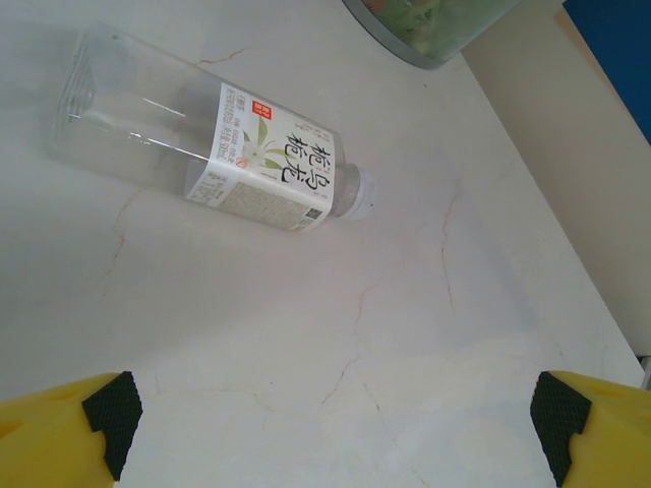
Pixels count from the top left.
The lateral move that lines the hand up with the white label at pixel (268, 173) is 0.036 m to the left.
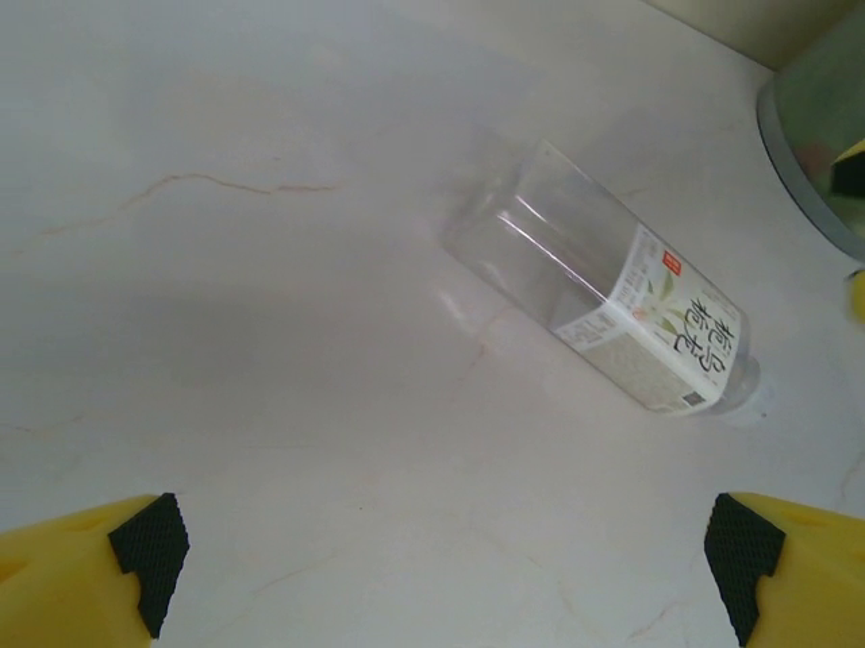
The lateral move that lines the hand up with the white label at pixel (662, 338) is 0.107 m to the right.
